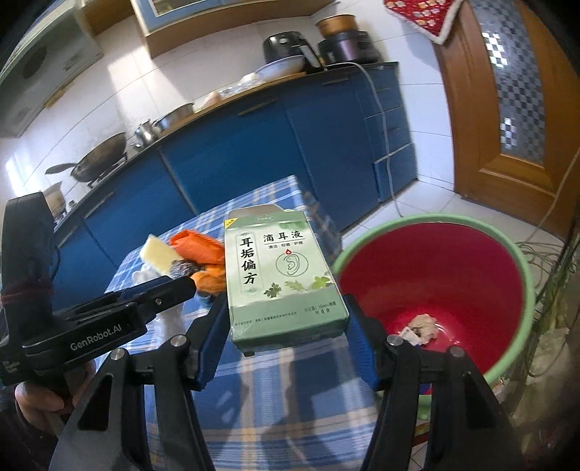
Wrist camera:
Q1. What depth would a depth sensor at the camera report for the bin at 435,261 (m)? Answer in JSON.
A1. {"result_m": 0.286}

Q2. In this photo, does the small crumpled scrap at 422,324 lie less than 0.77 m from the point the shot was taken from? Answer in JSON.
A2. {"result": true}

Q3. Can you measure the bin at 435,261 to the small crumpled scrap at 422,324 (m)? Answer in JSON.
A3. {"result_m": 0.140}

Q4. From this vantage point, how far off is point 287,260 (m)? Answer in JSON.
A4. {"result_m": 0.118}

